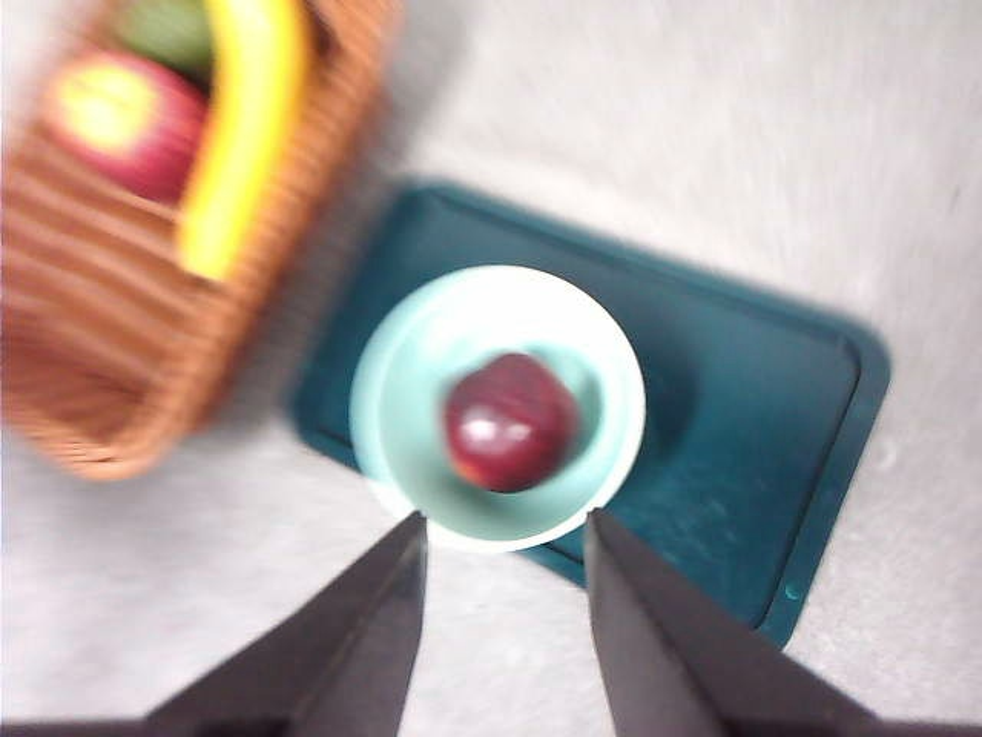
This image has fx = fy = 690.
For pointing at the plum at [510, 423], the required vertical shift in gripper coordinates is down.
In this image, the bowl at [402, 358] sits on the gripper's left.
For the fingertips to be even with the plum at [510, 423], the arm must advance 15 centimeters.
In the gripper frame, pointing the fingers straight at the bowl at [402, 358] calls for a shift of 5 centimeters to the left and 4 centimeters down.
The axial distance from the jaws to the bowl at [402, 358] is 19 centimeters.
